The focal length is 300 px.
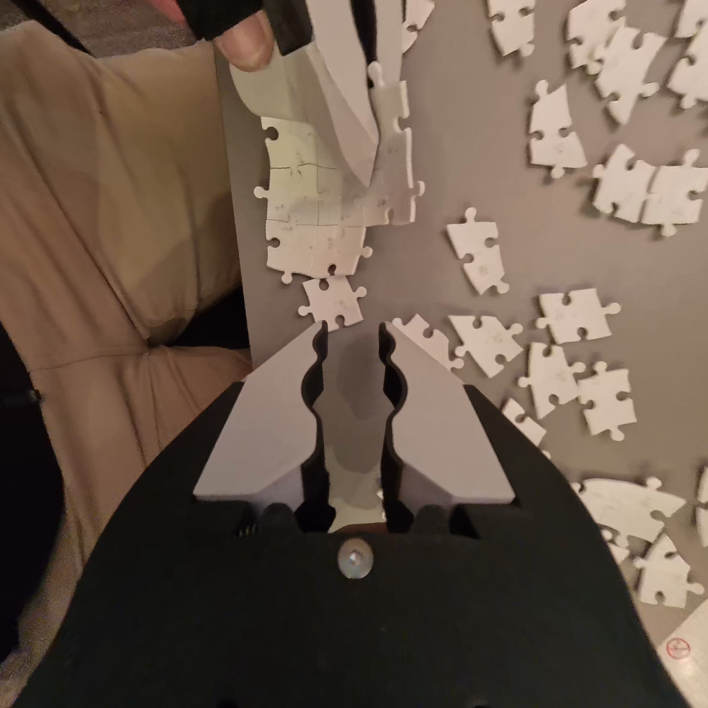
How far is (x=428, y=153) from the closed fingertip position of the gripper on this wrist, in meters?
0.100

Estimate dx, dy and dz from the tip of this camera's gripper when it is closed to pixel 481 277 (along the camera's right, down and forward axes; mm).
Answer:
(67, -26, 6)

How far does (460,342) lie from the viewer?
16.3cm

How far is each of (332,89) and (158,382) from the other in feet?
0.783

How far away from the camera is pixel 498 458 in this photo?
7.1cm

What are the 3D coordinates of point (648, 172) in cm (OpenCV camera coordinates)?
(14.8, -9.2, 14.9)

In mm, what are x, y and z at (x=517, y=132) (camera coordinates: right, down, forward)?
(85, -115, 155)

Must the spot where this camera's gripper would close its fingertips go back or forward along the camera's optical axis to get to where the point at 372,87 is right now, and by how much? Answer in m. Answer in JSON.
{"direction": "back", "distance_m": 0.036}

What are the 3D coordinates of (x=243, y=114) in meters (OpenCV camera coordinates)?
(-0.061, -0.131, 0.162)

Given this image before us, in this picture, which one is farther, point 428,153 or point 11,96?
point 11,96

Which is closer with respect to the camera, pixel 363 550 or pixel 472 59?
pixel 363 550

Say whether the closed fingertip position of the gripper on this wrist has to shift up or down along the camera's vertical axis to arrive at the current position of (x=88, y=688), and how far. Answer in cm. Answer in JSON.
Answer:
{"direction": "down", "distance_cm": 5.7}

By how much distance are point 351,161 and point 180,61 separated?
0.219 m

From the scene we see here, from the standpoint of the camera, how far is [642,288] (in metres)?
0.155

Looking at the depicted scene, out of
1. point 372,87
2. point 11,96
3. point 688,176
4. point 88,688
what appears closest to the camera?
point 88,688

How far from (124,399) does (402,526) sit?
0.712ft

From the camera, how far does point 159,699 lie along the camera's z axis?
3.6 cm

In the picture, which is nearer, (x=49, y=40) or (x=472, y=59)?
(x=472, y=59)

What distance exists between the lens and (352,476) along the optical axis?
0.567 ft

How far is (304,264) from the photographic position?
16.6cm

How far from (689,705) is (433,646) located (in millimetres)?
34

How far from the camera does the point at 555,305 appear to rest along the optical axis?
15.7 cm

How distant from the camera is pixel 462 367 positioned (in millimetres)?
164

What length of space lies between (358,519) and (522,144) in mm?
224

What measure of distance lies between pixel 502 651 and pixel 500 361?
141 millimetres

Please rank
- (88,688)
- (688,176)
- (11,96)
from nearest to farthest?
(88,688), (688,176), (11,96)

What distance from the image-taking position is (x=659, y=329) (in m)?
0.156
